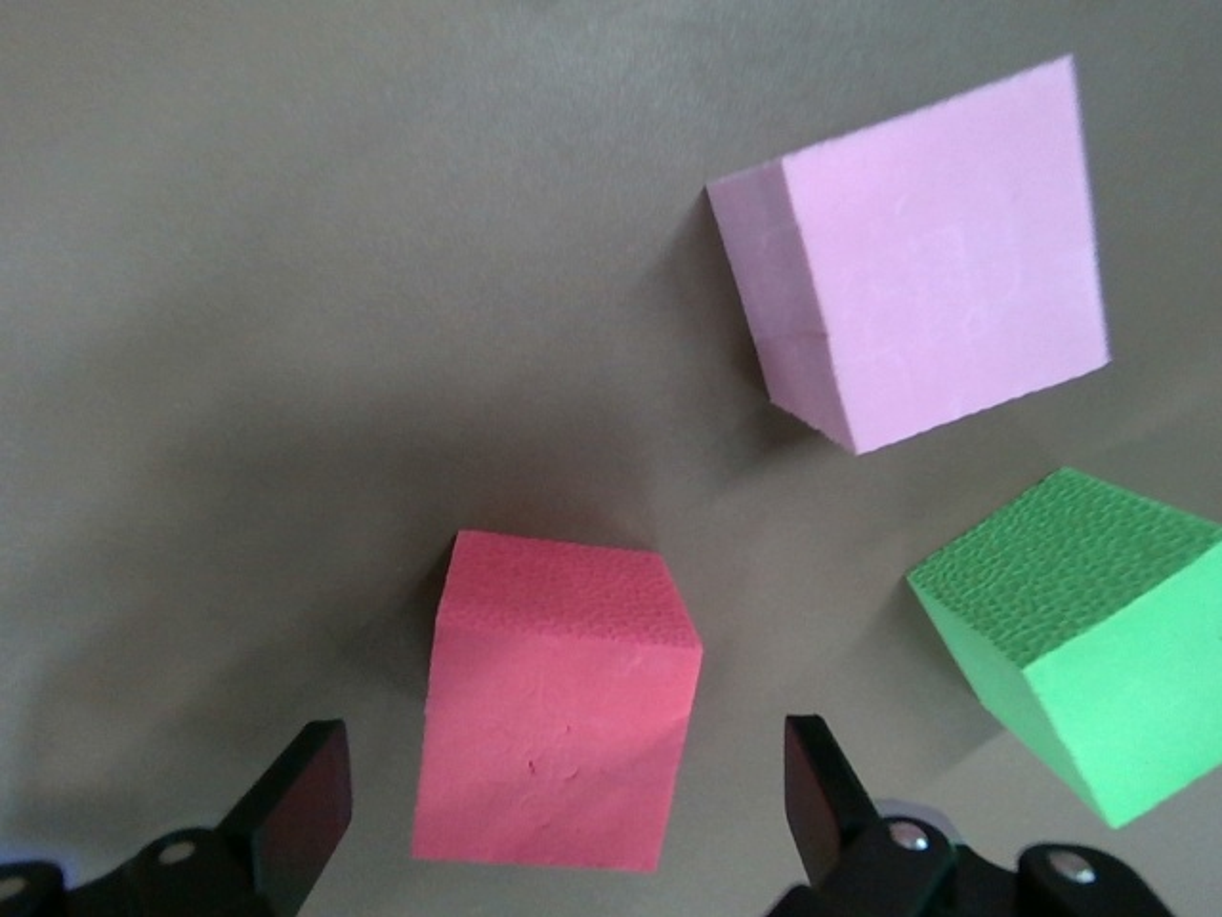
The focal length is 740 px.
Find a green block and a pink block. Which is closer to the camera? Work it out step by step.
Green block: at (1089, 640), depth ≈ 17.6 cm
Pink block: at (915, 249), depth ≈ 14.7 cm
Depths: 14.7 < 17.6
Closer to the camera: pink block
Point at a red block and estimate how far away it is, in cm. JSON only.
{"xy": [552, 698], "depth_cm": 16.0}
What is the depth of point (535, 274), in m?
0.20
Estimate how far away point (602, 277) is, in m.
0.20
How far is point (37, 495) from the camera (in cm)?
19.6
